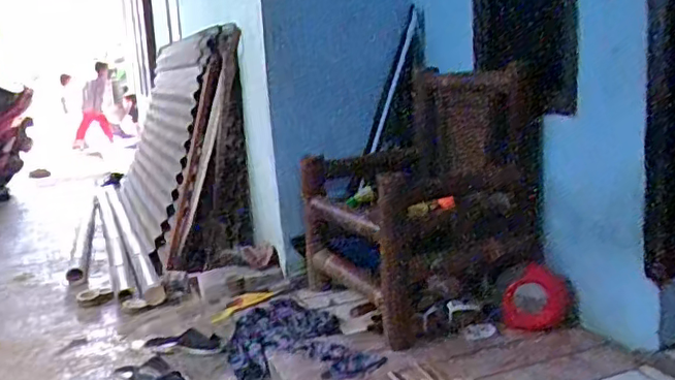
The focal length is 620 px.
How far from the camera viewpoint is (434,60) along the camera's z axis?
203.1 centimetres

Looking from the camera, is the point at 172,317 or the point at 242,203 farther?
the point at 242,203

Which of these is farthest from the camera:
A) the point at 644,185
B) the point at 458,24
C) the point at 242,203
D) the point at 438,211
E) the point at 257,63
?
the point at 242,203

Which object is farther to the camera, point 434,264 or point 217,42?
point 217,42

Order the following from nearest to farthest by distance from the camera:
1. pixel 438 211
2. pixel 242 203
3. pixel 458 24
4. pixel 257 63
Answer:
pixel 438 211 → pixel 458 24 → pixel 257 63 → pixel 242 203

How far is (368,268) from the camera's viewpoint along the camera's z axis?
1705 mm

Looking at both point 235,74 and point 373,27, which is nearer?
point 373,27

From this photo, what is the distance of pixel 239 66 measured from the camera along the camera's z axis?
2288mm

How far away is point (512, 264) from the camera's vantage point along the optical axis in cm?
172.5

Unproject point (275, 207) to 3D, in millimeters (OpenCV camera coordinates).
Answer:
(-219, 60, 2163)

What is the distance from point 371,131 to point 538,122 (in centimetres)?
64.7

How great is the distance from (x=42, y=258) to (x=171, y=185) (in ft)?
2.198

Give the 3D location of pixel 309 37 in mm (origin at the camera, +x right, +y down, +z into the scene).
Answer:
(-94, -502, 2032)

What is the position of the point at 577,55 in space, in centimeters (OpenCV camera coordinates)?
(59.9, -33.6, 154.0)

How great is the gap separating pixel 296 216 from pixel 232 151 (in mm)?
512

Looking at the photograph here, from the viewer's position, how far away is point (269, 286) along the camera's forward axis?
209.0 centimetres

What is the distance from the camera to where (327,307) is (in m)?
1.983

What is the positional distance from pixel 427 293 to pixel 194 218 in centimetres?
103.8

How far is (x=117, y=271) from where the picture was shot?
7.925 ft

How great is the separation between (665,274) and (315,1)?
1274 millimetres

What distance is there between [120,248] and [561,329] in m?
1.860

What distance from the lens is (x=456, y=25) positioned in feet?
6.341

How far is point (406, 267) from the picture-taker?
1.714 meters
